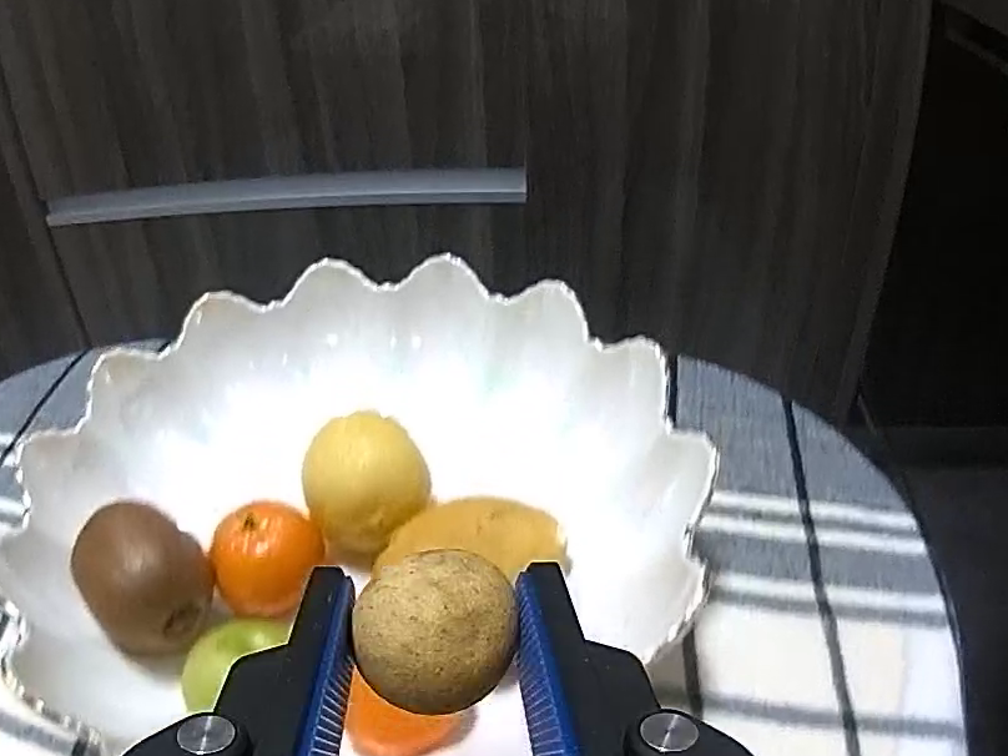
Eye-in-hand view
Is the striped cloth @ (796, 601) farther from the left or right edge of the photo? left
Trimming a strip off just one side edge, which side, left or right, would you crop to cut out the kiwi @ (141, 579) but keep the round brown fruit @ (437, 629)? left
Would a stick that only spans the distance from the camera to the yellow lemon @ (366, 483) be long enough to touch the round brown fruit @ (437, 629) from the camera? yes
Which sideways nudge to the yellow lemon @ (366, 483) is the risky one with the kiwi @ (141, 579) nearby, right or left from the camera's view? left
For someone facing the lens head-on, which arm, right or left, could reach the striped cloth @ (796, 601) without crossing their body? left
